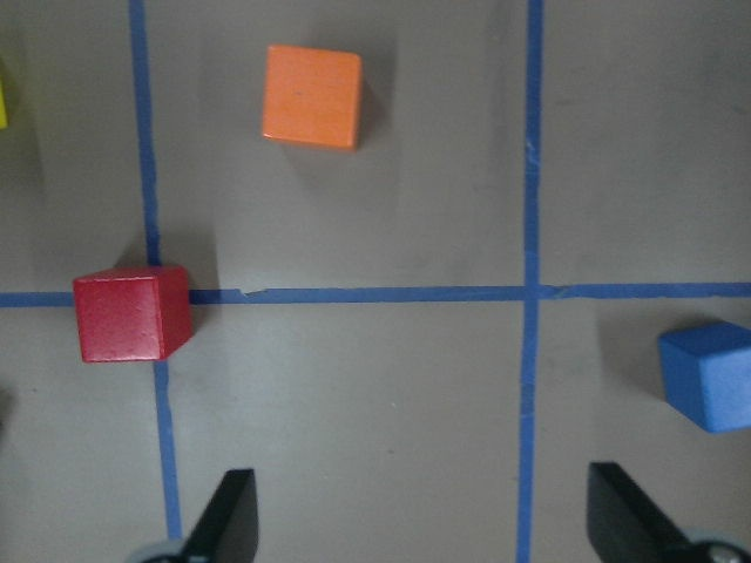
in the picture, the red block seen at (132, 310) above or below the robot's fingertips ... above
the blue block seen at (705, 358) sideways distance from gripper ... 0.18 m right
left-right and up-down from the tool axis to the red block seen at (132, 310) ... 0.15 m left, 0.03 m up
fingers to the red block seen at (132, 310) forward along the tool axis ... 0.15 m
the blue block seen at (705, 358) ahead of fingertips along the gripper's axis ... 0.16 m
